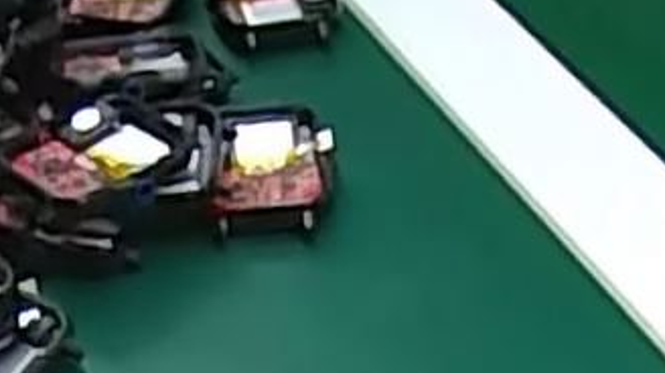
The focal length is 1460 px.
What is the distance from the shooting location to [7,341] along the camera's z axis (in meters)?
0.343

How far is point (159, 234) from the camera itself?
1.242 ft

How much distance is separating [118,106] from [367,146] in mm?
71

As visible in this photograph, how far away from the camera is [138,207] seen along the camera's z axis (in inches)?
14.60

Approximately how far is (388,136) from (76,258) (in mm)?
96

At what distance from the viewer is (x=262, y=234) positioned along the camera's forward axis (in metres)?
0.387

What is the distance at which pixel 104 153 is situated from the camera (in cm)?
37.5

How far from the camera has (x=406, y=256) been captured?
1.218ft

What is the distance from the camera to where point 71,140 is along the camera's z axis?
37.5 cm

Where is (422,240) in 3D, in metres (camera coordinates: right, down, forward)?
(0.023, 0.014, 0.375)

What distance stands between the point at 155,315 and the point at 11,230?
0.140 feet

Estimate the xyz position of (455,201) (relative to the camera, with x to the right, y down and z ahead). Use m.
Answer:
(0.032, 0.004, 0.386)

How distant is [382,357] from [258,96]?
10.8cm

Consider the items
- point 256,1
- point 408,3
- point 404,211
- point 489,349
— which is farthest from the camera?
point 408,3

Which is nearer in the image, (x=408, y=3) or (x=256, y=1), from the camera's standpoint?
(x=256, y=1)

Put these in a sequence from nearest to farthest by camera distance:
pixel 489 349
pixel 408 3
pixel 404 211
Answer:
pixel 489 349 → pixel 404 211 → pixel 408 3

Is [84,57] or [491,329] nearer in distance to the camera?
[491,329]

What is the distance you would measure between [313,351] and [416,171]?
70 millimetres

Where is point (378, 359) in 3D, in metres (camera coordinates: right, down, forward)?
(0.011, 0.041, 0.344)

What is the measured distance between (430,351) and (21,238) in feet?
0.356

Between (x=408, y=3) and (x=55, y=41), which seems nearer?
(x=55, y=41)

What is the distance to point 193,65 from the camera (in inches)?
15.99

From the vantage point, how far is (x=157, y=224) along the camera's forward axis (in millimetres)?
377
